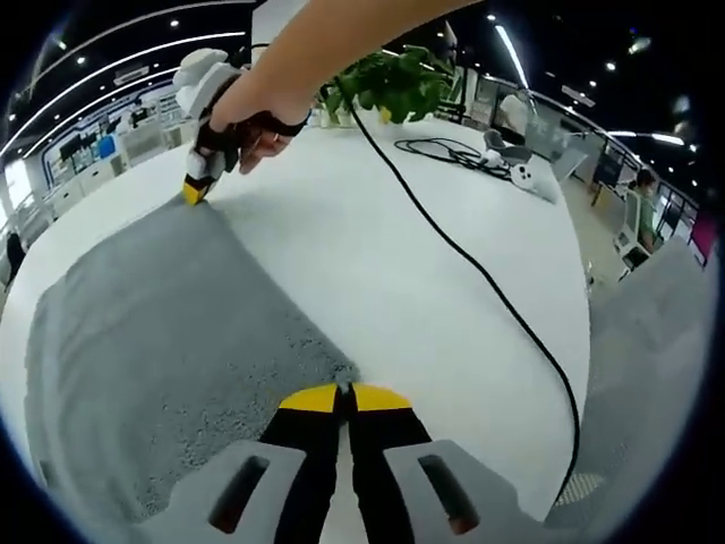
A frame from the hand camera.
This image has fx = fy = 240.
(1) If I'm looking through this camera, how far away is the surface at x=502, y=427? Round it.
Solution: 11 cm
(2) If I'm looking through this camera, how far away is the surface at x=482, y=418? Round it.
Solution: 11 cm
(3) If I'm looking through this camera, how far away is the surface at x=331, y=223? Round it.
Solution: 25 cm
